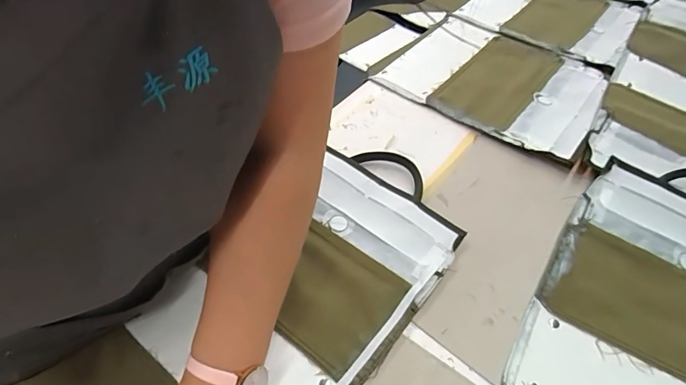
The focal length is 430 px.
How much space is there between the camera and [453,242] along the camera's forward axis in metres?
0.480

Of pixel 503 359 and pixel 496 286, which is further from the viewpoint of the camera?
pixel 496 286

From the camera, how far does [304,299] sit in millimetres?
432

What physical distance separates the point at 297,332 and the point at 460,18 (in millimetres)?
661

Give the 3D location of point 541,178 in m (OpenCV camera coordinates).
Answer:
(0.254, -0.018, 0.566)

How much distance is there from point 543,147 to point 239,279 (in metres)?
0.451

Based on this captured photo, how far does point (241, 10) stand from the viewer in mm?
197

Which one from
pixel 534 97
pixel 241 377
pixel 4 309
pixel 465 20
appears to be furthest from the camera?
pixel 465 20

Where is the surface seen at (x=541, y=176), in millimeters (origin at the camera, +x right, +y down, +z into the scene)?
(255, -19, 570)

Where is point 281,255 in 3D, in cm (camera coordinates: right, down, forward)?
(-4.8, 4.8, 32.7)

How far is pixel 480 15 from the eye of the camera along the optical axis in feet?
2.740

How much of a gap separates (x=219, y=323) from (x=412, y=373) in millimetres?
186

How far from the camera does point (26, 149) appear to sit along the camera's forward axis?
0.177 meters

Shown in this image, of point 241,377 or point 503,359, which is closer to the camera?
point 241,377

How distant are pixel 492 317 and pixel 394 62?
1.433 feet

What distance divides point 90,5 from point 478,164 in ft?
1.667

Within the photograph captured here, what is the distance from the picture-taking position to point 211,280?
1.063ft

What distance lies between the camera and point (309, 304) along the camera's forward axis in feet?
1.407

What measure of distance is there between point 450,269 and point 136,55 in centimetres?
37.1

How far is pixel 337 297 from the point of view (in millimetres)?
435

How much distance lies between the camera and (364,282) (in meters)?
0.446

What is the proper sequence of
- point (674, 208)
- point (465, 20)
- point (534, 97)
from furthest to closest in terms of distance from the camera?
point (465, 20) → point (534, 97) → point (674, 208)

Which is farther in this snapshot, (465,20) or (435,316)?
(465,20)
